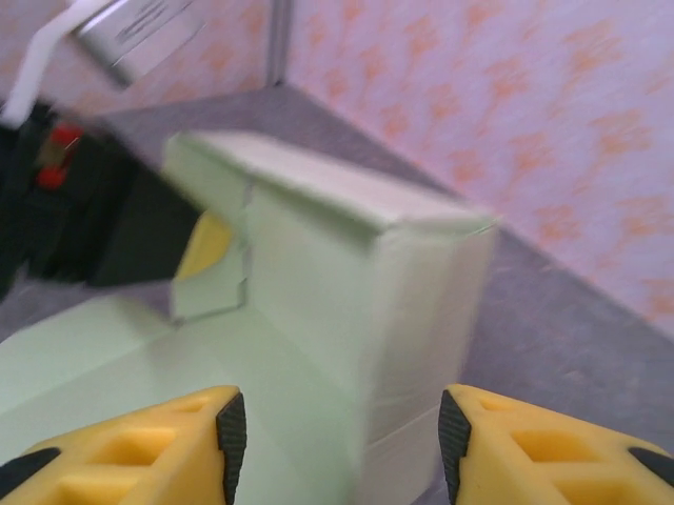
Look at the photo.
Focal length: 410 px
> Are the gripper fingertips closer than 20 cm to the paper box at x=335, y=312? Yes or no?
Yes
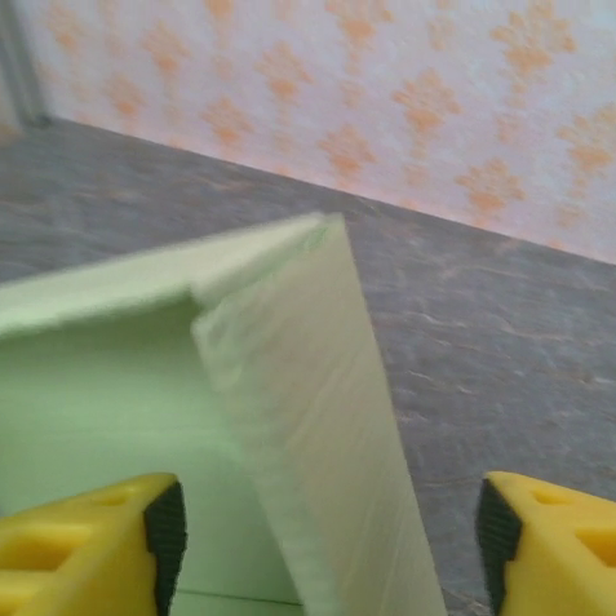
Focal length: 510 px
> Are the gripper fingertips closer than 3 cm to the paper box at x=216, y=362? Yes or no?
No
